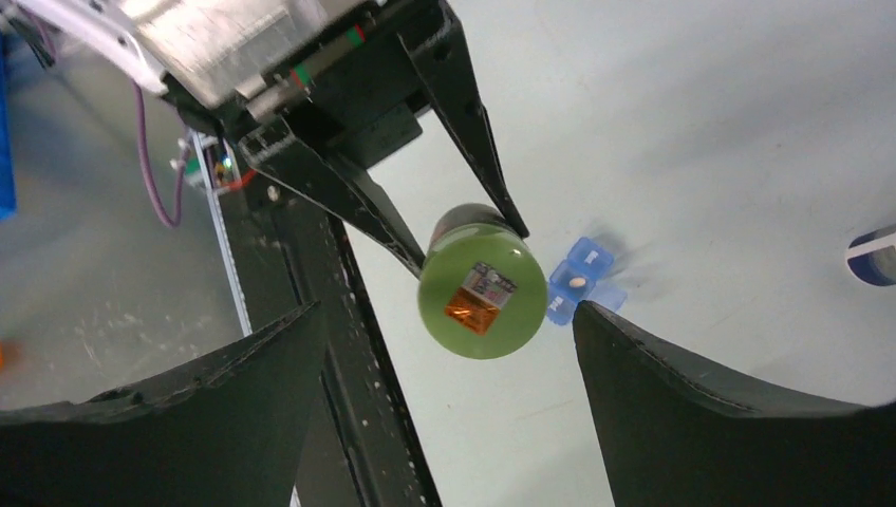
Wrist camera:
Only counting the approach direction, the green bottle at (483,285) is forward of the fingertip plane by 1.7 centimetres.
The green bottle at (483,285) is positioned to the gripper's right.
